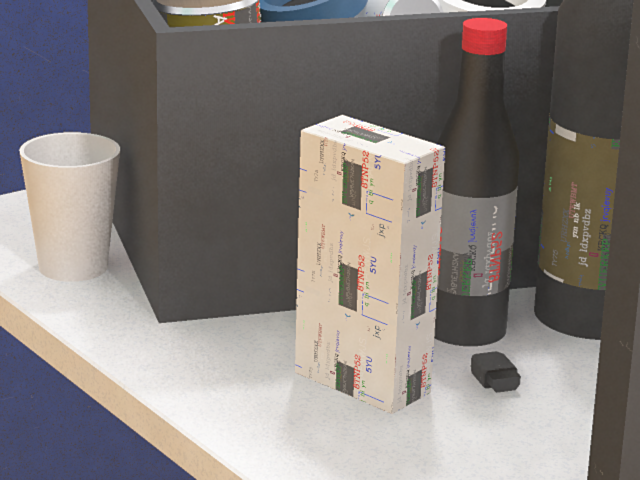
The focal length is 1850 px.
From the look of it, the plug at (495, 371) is 1.27 meters from the camera.
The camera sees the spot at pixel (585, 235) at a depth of 1.32 meters.
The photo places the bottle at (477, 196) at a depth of 1.28 meters.
